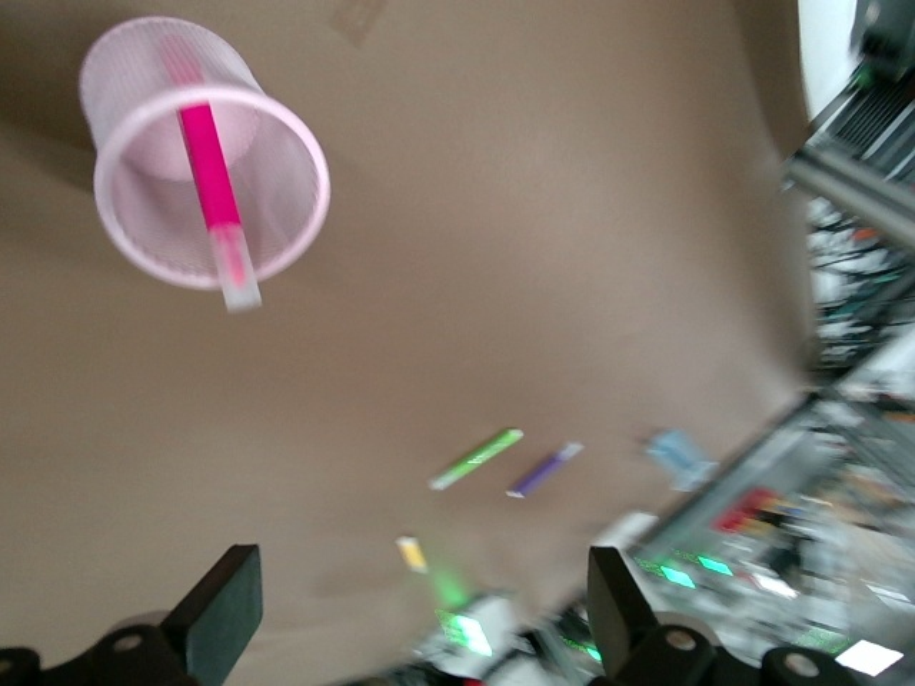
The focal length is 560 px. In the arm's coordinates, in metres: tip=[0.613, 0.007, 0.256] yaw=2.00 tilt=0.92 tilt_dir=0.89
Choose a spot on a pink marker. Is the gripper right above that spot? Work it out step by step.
Pink marker: pixel (198, 125)
Where the gripper would land: (254, 246)
Offset right in the image ≈ -0.001 m
Offset up in the image ≈ 0.042 m
Image right, in the arm's axes = (cos(yaw), sin(yaw)) = (cos(2.00), sin(2.00)) = (-0.416, 0.909)
Image up, in the arm's axes = (-sin(yaw), cos(yaw)) = (-0.909, -0.416)
Move = offset right × image right + offset up × image up = -0.001 × (-0.416, 0.909) + 0.042 × (-0.909, -0.416) = (-0.038, -0.018) m
Target = tip + move = (0.613, 0.007) + (-0.038, -0.018) = (0.575, -0.011) m
Distance to move = √((-0.038)² + (-0.018)²) = 0.042 m
Lined up (within 0.02 m)? 0.042 ≥ 0.02, so no
